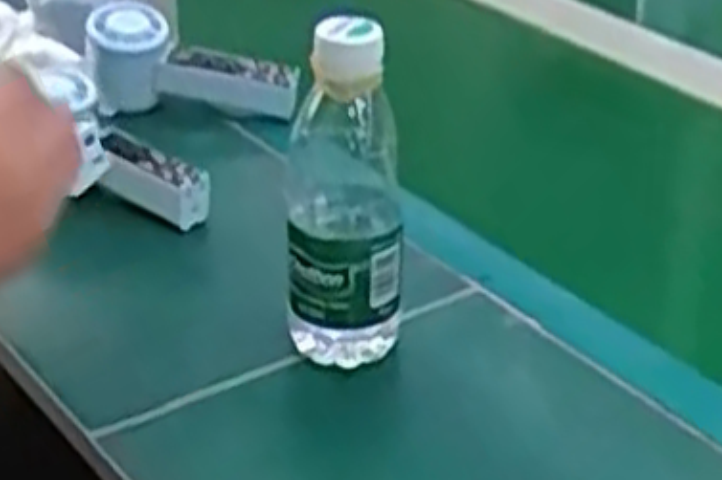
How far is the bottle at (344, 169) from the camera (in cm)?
68.9
